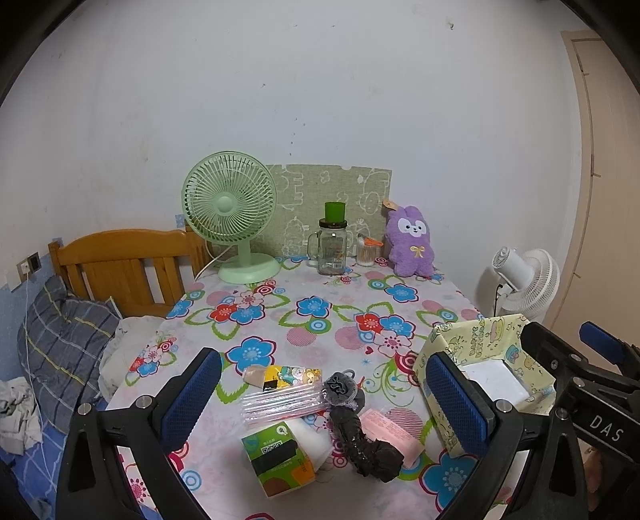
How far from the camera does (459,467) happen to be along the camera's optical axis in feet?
0.639

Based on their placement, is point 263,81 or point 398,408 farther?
point 263,81

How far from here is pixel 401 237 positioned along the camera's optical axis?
661 millimetres

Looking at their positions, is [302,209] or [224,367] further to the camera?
[302,209]

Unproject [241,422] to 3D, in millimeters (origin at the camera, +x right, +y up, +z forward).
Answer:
(-104, -183, 266)

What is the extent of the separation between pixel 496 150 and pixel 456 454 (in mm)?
928

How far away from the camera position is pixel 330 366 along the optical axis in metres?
0.366

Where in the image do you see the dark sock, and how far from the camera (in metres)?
(347, 431), 0.221 metres

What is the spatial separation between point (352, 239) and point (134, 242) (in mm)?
758

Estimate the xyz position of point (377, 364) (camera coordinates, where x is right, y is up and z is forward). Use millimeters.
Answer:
(88, -135, 370)

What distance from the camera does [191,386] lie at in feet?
0.258

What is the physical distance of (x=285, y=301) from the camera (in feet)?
1.764

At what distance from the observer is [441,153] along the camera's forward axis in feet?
2.136

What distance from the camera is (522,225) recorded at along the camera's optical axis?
76.2 centimetres

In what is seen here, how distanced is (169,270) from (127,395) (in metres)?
0.566

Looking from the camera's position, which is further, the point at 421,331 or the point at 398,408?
the point at 421,331

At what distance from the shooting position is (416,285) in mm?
618

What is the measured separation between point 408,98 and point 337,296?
63.5 centimetres
